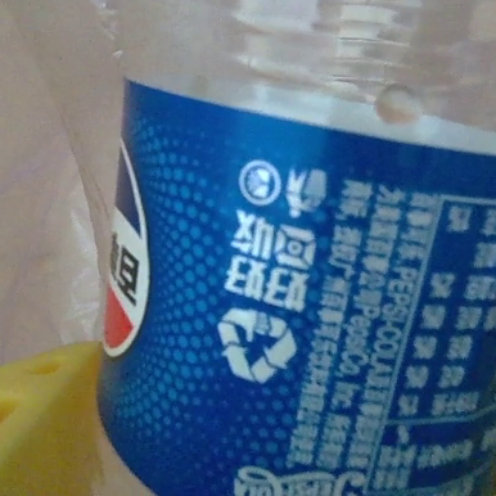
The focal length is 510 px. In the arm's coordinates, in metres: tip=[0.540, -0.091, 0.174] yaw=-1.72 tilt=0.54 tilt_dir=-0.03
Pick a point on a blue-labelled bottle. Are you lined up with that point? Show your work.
Blue-labelled bottle: at (339, 302)
Going straight down, the gripper lands at: (278, 368)
Offset right in the image ≈ 0.009 m
Offset up in the image ≈ 0.019 m
Image right, in the arm's axes = (cos(yaw), sin(yaw)) = (cos(-1.72), sin(-1.72)) = (-0.149, -0.989)
Image up, in the arm's axes = (-sin(yaw), cos(yaw)) = (0.989, -0.149)
Move = offset right × image right + offset up × image up = 0.009 × (-0.149, -0.989) + 0.019 × (0.989, -0.149) = (0.017, -0.012) m
Target = tip + move = (0.540, -0.091) + (0.017, -0.012) = (0.557, -0.103) m
Length of the move = √(0.017² + (-0.012)²) = 0.021 m
Lined up (within 0.02 m)? 0.021 ≥ 0.02, so no
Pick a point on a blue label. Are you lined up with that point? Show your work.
Blue label: at (377, 302)
Going straight down, the gripper lands at: (278, 368)
Offset right in the image ≈ 0.013 m
Offset up in the image ≈ 0.018 m
Image right, in the arm's axes = (cos(yaw), sin(yaw)) = (cos(-1.72), sin(-1.72)) = (-0.149, -0.989)
Image up, in the arm's axes = (-sin(yaw), cos(yaw)) = (0.989, -0.149)
Move = offset right × image right + offset up × image up = 0.013 × (-0.149, -0.989) + 0.018 × (0.989, -0.149) = (0.016, -0.016) m
Target = tip + move = (0.540, -0.091) + (0.016, -0.016) = (0.556, -0.107) m
Length of the move = √(0.016² + (-0.016)²) = 0.023 m
Lined up (within 0.02 m)? 0.023 ≥ 0.02, so no
